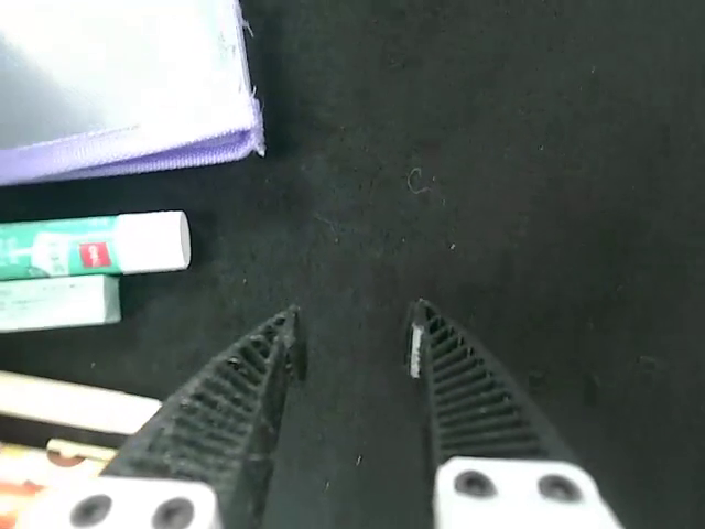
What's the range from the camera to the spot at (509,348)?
18.8 centimetres
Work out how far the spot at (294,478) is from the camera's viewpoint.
17.8 centimetres
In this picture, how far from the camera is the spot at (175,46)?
19.4 centimetres
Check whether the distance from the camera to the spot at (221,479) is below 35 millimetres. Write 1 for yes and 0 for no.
0
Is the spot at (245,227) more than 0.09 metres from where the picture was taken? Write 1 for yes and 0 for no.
1
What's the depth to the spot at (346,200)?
19.1 centimetres
